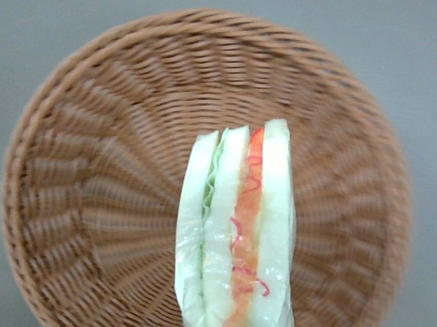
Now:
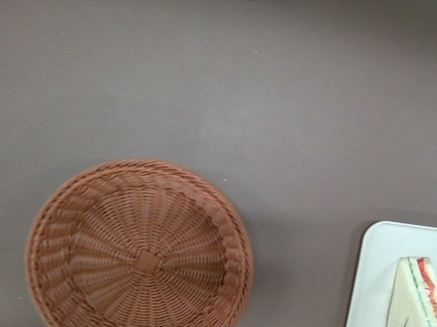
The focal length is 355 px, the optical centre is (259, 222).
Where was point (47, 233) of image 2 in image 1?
[56, 121]
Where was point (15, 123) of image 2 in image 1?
out of view
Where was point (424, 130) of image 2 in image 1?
out of view
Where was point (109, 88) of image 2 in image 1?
out of view
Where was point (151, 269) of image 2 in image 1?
hidden
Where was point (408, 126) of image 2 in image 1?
out of view
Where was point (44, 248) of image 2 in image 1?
[45, 143]
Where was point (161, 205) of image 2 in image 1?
hidden
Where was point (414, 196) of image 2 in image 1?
out of view
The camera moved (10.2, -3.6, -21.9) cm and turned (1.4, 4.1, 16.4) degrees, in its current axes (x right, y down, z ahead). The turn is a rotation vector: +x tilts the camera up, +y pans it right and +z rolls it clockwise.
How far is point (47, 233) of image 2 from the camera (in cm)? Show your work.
Same point in image 1: (56, 121)
Lens distortion: small
Without the rotation = (56, 121) rotated by (-1.4, -4.1, -16.4) degrees = (2, 193)
Shift in x = 2 - 47 = -45 px
Pixels from centre = 2 - 259 = -257 px
Depth = (focal length * move right - pixels from centre * move ahead) / shift = (355 * 10.2 - (-257) * (-21.9)) / (-45) = (3621 - 5628.3) / (-45) = -2007.3 / (-45) = 44.6 cm
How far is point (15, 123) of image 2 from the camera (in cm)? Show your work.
Same point in image 1: out of view, so can't triangulate
Depth by eye ≈ 47.2 cm
